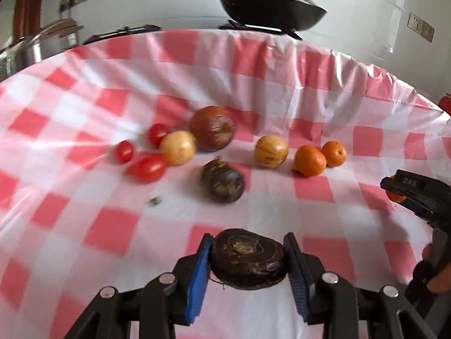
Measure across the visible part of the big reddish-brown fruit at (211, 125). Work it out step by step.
True size ≈ 6.3 cm
Opposite edges: (204, 107), (222, 149)
Apparent size = √((222 - 204)² + (149 - 107)²) = 46 px
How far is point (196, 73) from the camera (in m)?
0.264
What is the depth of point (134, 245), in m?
0.171
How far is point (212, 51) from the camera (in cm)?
23.8
